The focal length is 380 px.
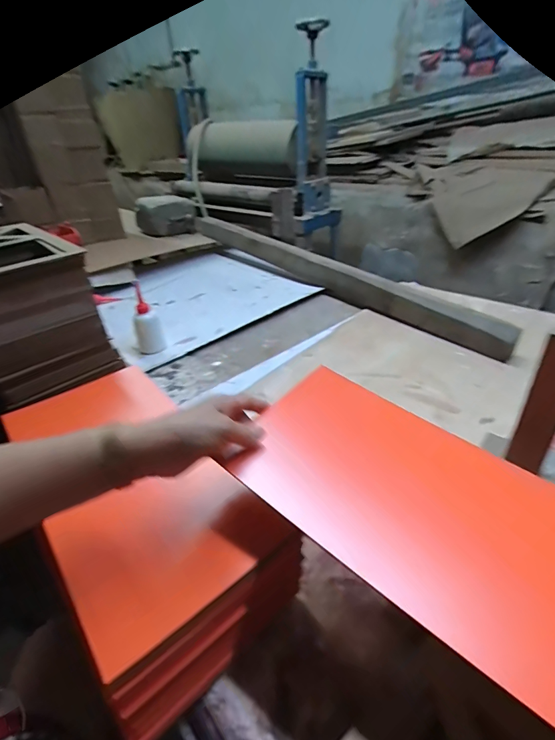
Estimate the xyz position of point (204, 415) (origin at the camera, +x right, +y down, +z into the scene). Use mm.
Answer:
(-62, 39, 322)

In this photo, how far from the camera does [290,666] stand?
380mm

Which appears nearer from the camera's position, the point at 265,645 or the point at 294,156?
the point at 265,645

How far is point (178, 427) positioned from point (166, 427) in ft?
0.033

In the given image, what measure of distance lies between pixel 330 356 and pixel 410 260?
1209 mm

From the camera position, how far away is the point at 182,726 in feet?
1.174

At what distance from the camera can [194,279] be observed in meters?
1.335

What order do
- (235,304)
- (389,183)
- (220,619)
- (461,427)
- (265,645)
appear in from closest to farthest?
1. (220,619)
2. (265,645)
3. (461,427)
4. (235,304)
5. (389,183)

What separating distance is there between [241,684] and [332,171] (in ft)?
7.131

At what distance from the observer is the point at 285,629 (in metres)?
0.403

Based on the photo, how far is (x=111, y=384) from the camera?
0.624 meters

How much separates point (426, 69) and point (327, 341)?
2.270 metres

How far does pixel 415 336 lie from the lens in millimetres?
901

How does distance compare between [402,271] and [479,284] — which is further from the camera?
[402,271]

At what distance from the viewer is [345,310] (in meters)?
1.027

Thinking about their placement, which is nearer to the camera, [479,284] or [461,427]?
[461,427]

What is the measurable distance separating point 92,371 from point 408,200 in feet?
5.608

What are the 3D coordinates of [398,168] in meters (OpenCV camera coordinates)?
(0.643, -1.071, 2.028)

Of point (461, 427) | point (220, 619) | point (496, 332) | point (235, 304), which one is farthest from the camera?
point (235, 304)

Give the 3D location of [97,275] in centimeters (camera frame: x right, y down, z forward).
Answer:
(-59.9, -31.6, 127.0)

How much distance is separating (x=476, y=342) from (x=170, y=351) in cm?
69.1

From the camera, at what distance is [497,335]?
784mm

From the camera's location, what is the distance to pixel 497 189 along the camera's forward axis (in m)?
1.501
